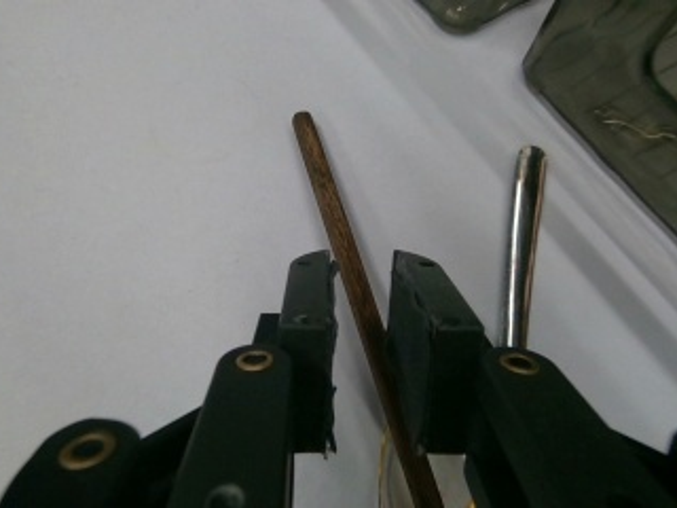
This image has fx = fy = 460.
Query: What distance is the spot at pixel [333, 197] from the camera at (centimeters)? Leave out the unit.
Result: 14.4
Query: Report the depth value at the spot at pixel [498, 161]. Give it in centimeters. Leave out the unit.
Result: 15.3
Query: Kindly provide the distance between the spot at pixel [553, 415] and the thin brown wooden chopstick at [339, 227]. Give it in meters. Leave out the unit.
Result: 0.091
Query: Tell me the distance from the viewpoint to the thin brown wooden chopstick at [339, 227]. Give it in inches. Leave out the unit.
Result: 5.5
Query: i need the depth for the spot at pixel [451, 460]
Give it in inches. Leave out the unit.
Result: 3.8
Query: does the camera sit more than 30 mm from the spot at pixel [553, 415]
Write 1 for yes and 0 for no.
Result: 1
